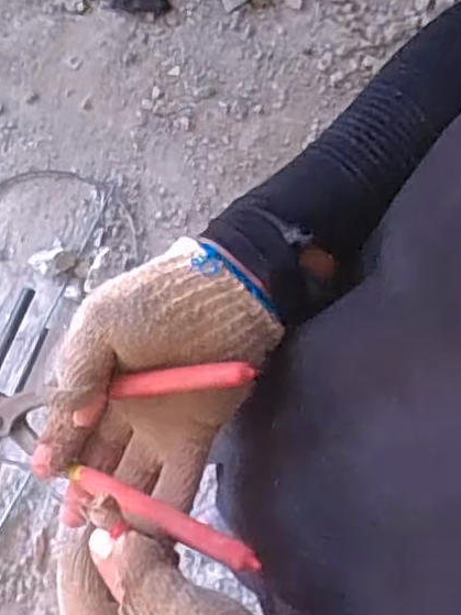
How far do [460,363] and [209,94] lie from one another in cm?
146.5

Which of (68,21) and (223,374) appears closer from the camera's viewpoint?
(223,374)

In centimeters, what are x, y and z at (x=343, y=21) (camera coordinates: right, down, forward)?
(26.8, -68.7, 173.1)

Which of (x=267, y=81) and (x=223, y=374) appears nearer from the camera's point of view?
(x=223, y=374)

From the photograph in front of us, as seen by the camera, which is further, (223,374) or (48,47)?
(48,47)

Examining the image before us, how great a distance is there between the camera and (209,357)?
0.368 m

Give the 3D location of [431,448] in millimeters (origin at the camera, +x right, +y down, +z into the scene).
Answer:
(76, 53, 292)

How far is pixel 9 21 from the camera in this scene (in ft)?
5.275

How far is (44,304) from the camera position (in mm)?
1495

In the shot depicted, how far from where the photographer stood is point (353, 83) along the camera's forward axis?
1.711 metres

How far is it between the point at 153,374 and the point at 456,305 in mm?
158

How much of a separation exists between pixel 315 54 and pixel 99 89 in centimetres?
51.5

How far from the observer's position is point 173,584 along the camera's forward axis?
320 mm

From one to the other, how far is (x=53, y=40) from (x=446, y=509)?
1.586 metres

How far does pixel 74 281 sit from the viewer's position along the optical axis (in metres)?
1.498

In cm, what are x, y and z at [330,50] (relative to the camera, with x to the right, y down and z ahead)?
(23.2, -60.9, 170.4)

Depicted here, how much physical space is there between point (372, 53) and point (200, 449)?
5.017 ft

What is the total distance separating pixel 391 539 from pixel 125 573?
113 millimetres

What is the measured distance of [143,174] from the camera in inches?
62.53

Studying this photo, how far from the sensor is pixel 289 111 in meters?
1.665

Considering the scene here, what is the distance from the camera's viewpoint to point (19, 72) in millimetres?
1593
